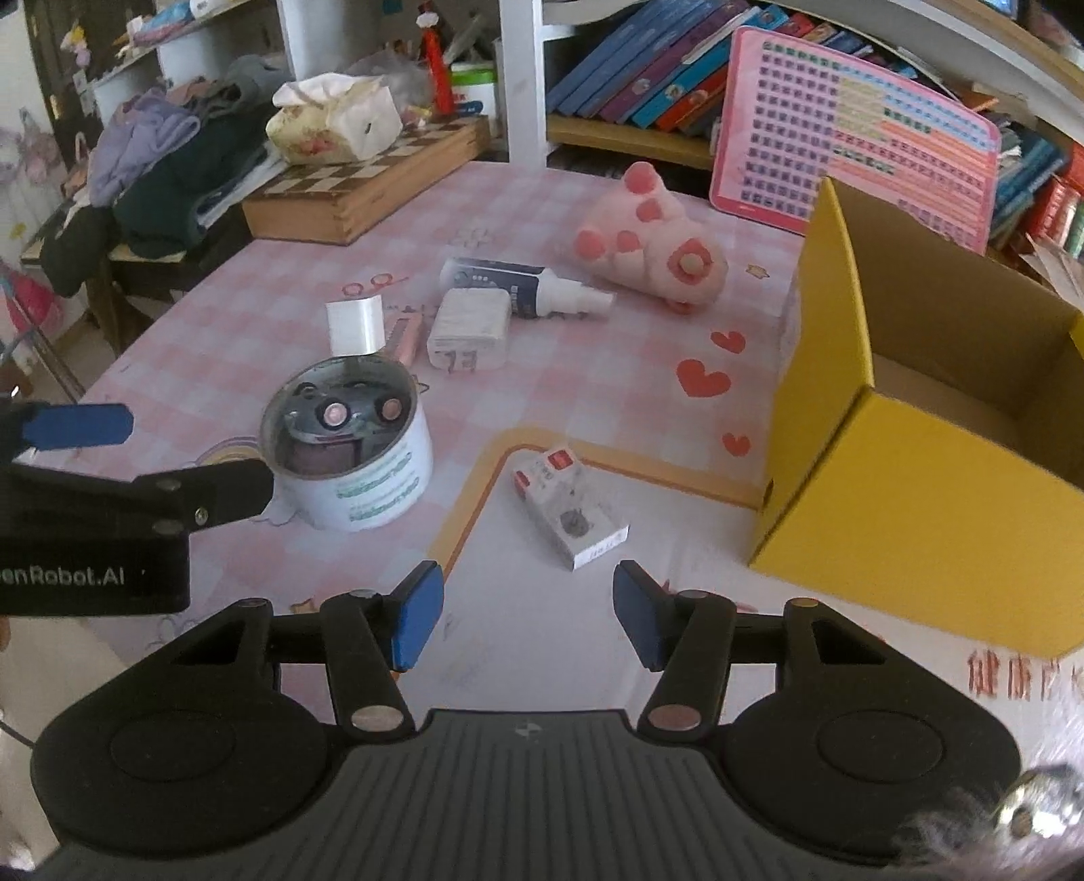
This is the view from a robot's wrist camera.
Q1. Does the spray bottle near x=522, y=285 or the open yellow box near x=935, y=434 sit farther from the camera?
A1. It's the spray bottle.

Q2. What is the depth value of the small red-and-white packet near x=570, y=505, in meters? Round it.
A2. It's about 0.22 m away.

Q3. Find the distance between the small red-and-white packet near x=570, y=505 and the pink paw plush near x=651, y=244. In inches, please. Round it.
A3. 7 in

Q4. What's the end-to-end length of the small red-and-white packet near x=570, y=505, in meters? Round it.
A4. 0.06 m end to end.

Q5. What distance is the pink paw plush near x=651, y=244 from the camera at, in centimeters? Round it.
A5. 30 cm.

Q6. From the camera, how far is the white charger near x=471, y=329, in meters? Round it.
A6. The white charger near x=471, y=329 sits about 0.29 m away.

